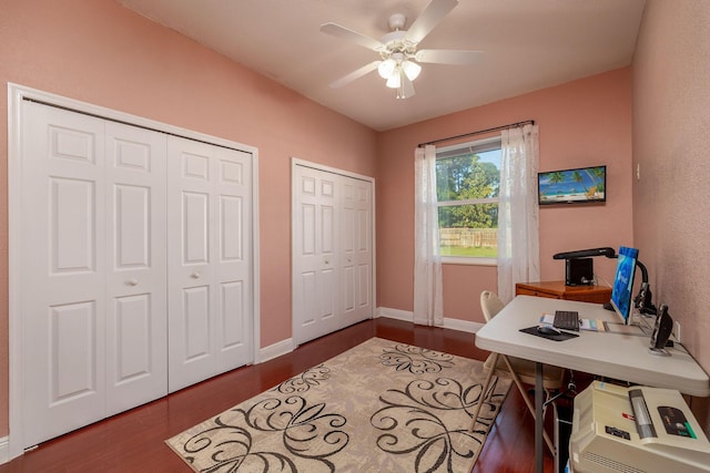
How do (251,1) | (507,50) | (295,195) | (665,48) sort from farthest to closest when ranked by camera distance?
(295,195) > (507,50) > (251,1) > (665,48)

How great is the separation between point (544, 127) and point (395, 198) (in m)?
2.00

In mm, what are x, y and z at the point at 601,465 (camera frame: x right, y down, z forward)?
(676, 629, 840)

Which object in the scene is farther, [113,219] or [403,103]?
[403,103]

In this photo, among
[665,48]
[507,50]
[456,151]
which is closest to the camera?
[665,48]

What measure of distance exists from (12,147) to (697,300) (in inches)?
132

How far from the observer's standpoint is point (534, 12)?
2.22 metres

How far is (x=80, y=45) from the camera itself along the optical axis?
1971 millimetres

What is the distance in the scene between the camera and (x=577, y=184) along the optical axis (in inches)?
124

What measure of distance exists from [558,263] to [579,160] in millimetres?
1099

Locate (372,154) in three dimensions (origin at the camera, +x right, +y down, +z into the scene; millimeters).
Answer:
(259, -1238, 4625)

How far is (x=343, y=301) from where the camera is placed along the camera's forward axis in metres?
4.10

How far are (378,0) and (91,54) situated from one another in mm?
1934

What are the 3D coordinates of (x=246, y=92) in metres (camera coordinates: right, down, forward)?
(-1.04, -1.38, 2.94)

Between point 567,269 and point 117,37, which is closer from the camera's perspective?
point 117,37

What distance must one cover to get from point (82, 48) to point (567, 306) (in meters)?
3.62

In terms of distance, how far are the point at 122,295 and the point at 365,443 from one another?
191 centimetres

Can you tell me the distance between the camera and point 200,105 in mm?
2600

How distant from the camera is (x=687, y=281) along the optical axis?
51.0 inches

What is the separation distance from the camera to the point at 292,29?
2.39 m

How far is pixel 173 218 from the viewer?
95.5 inches

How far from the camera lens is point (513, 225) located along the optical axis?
11.5ft
